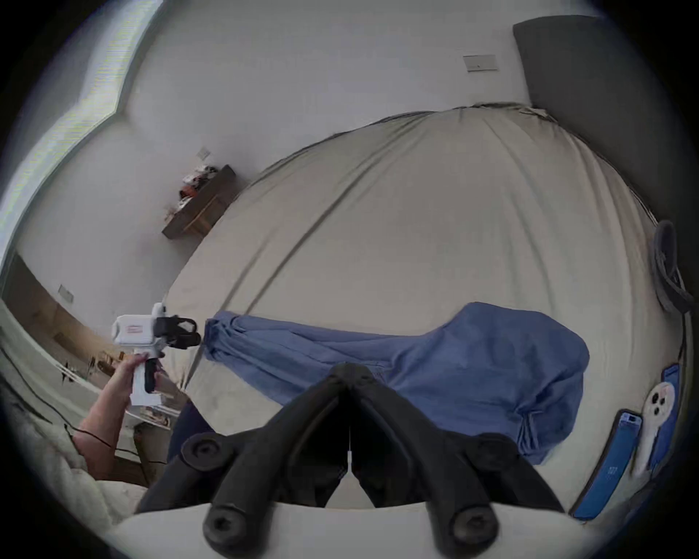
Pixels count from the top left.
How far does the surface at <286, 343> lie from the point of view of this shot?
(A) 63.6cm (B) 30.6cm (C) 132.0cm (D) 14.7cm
B
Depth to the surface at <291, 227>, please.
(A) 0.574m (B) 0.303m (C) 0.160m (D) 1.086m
A
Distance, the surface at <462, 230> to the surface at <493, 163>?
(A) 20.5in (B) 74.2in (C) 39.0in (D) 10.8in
D
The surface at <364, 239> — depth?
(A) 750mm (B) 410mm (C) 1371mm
B
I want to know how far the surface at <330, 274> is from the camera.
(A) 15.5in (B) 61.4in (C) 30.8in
A
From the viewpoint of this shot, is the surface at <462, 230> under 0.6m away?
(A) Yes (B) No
A
